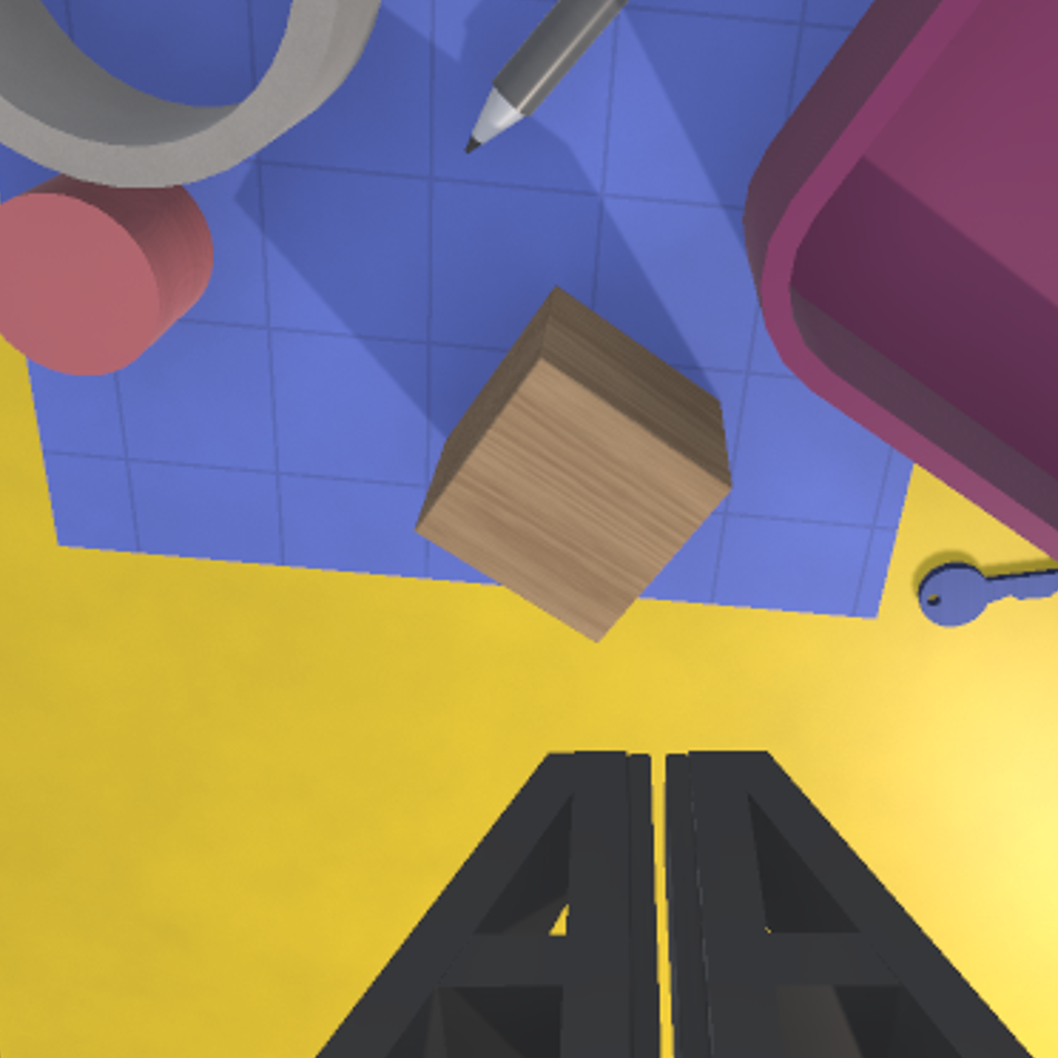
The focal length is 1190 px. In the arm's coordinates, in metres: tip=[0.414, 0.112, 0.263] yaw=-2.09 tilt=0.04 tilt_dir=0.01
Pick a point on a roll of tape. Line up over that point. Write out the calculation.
Roll of tape: pixel (58, 89)
Spot straight below the gripper: (650, 127)
Gap right in the picture ≈ -0.128 m
Gap up in the picture ≈ 0.013 m
Picture right, in the arm's axes = (cos(yaw), sin(yaw)) = (cos(-2.09), sin(-2.09)) = (-0.496, -0.868)
Picture up, in the arm's axes = (-sin(yaw), cos(yaw)) = (0.868, -0.496)
Move = gap right × picture right + gap up × picture up = -0.128 × (-0.496, -0.868) + 0.013 × (0.868, -0.496) = (0.075, 0.105) m
New position = tip + move = (0.414, 0.112) + (0.075, 0.105) = (0.489, 0.217) m
Distance to move = √(0.075² + 0.105²) = 0.129 m
Lined up already (within 0.02 m)? 0.129 ≥ 0.02, so no
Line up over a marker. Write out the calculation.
Marker: pixel (584, 12)
Spot straight below the gripper: (650, 127)
Gap right in the picture ≈ -0.014 m
Gap up in the picture ≈ 0.027 m
Picture right, in the arm's axes = (cos(yaw), sin(yaw)) = (cos(-2.09), sin(-2.09)) = (-0.496, -0.868)
Picture up, in the arm's axes = (-sin(yaw), cos(yaw)) = (0.868, -0.496)
Move = gap right × picture right + gap up × picture up = -0.014 × (-0.496, -0.868) + 0.027 × (0.868, -0.496) = (0.030, -0.001) m
New position = tip + move = (0.414, 0.112) + (0.030, -0.001) = (0.444, 0.111) m
Distance to move = √(0.030² + (-0.001)²) = 0.030 m
Lined up already (within 0.02 m)? 0.030 ≥ 0.02, so no
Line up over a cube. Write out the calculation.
Cube: pixel (578, 467)
Spot straight below the gripper: (650, 127)
Gap right in the picture ≈ -0.015 m
Gap up in the picture ≈ -0.064 m
Picture right, in the arm's axes = (cos(yaw), sin(yaw)) = (cos(-2.09), sin(-2.09)) = (-0.496, -0.868)
Picture up, in the arm's axes = (-sin(yaw), cos(yaw)) = (0.868, -0.496)
Move = gap right × picture right + gap up × picture up = -0.015 × (-0.496, -0.868) + (-0.064) × (0.868, -0.496) = (-0.048, 0.045) m
New position = tip + move = (0.414, 0.112) + (-0.048, 0.045) = (0.366, 0.157) m
Distance to move = √((-0.048)² + 0.045²) = 0.066 m
Lined up already (within 0.02 m)? 0.066 ≥ 0.02, so no
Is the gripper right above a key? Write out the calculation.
Key: pixel (979, 590)
Spot straight below the gripper: (650, 127)
Gap right in the picture ≈ 0.096 m
Gap up in the picture ≈ -0.126 m
Picture right, in the arm's axes = (cos(yaw), sin(yaw)) = (cos(-2.09), sin(-2.09)) = (-0.496, -0.868)
Picture up, in the arm's axes = (-sin(yaw), cos(yaw)) = (0.868, -0.496)
Move = gap right × picture right + gap up × picture up = 0.096 × (-0.496, -0.868) + (-0.126) × (0.868, -0.496) = (-0.157, -0.021) m
New position = tip + move = (0.414, 0.112) + (-0.157, -0.021) = (0.257, 0.091) m
Distance to move = √((-0.157)² + (-0.021)²) = 0.158 m
Lined up (within 0.02 m)? 0.158 ≥ 0.02, so no
